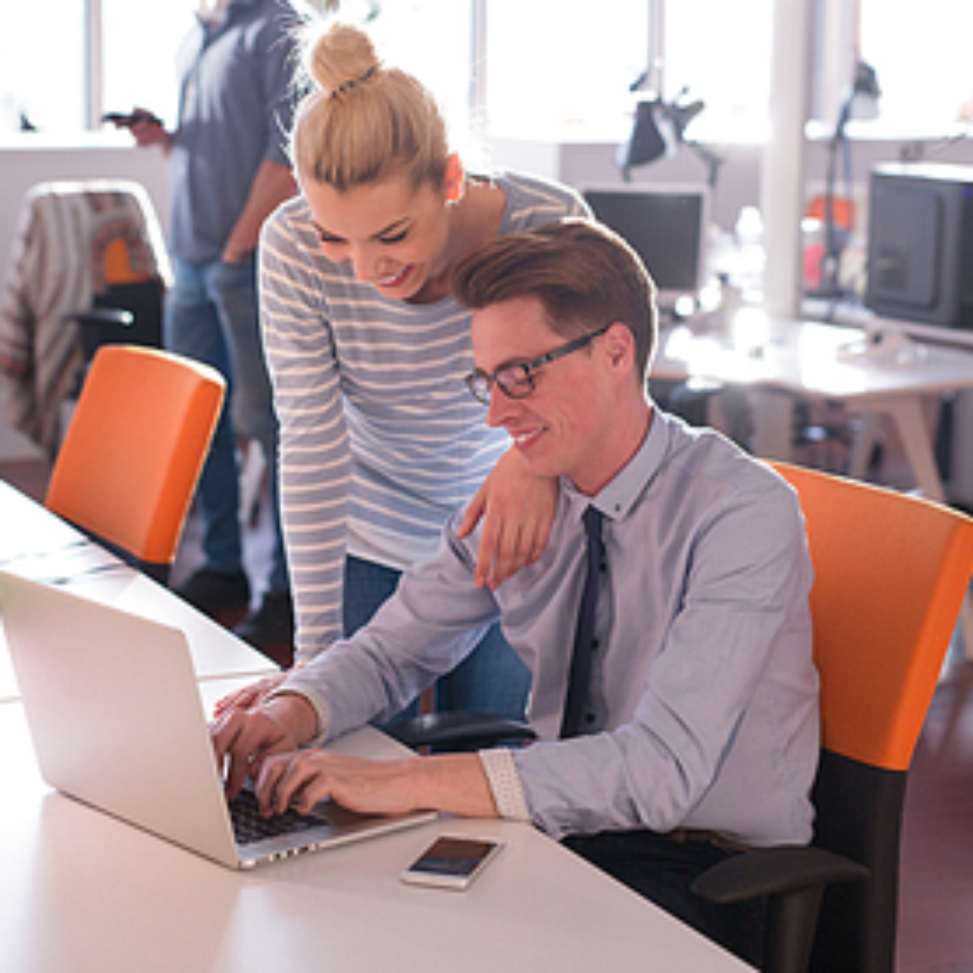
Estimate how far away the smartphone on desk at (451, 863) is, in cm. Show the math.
Edges: (403, 880), (500, 845)
True span ≈ 8.6 cm
Span in pixels = √((500 - 403)² + (880 - 845)²) = 103 px
Focal length ≈ 1760 px
Depth = focal length × true span / span in pixels = 1760 × 8.6 / 103 = 147.0 cm
